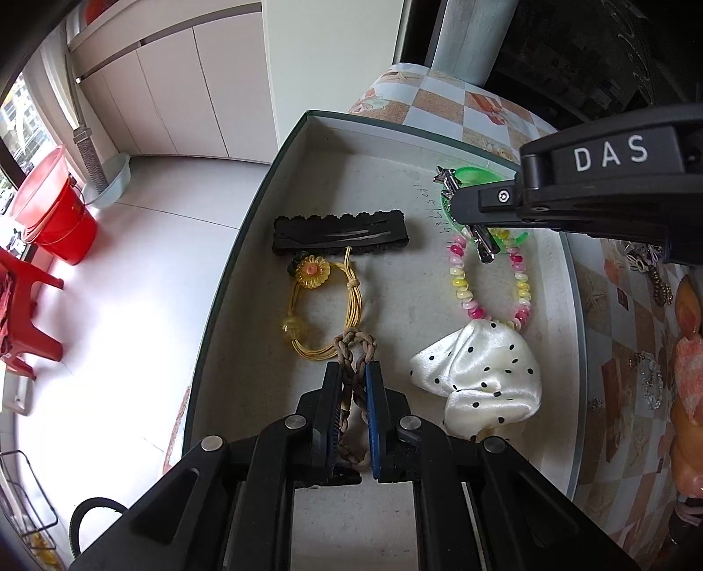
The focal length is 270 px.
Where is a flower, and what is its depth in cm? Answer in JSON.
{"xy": [313, 268], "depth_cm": 14.4}
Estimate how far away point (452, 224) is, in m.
0.174
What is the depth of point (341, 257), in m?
0.154
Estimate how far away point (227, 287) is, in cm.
11.4
